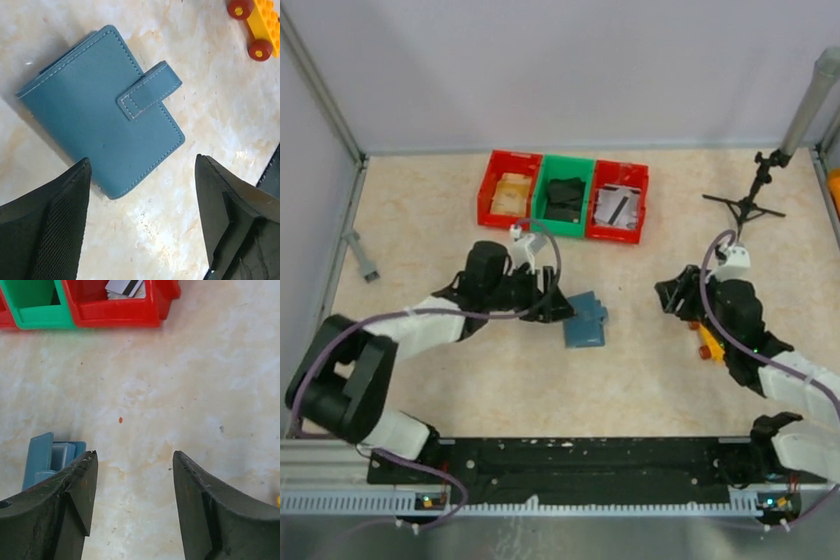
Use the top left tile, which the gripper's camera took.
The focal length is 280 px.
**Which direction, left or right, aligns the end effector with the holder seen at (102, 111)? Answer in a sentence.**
To line up with the holder seen at (102, 111), the gripper must shift left.

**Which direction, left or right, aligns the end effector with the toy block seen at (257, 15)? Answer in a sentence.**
To line up with the toy block seen at (257, 15), the gripper must shift right.

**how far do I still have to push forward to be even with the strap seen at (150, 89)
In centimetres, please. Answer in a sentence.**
The approach-axis offset between the TCP and the strap seen at (150, 89) is 6.2 centimetres.

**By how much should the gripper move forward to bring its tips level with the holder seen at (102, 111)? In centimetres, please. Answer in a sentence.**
The approach depth from the fingertips to the holder seen at (102, 111) is about 4.3 centimetres.

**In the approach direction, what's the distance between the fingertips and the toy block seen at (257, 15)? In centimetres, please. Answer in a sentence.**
Only counting the approach direction, the toy block seen at (257, 15) is forward of the fingertip plane by 22.7 centimetres.

